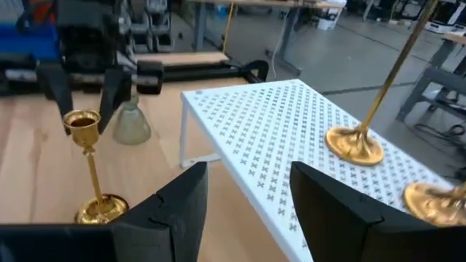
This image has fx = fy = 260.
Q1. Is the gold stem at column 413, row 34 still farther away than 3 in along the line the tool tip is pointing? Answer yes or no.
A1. yes

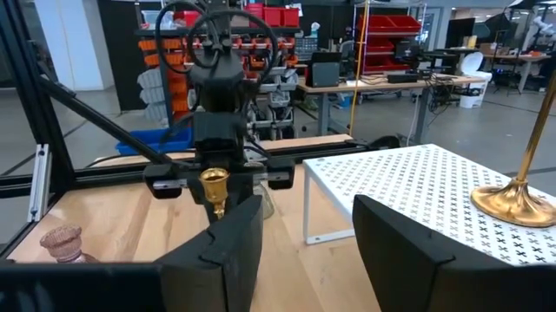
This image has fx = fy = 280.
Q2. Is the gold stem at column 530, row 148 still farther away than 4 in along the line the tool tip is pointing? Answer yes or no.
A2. yes

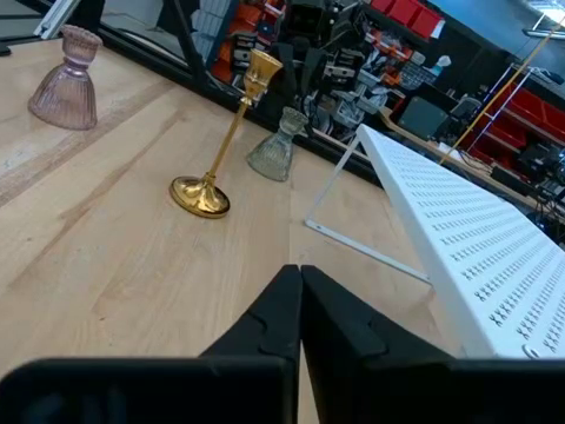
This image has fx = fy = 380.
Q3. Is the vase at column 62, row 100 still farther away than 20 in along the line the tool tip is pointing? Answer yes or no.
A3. no

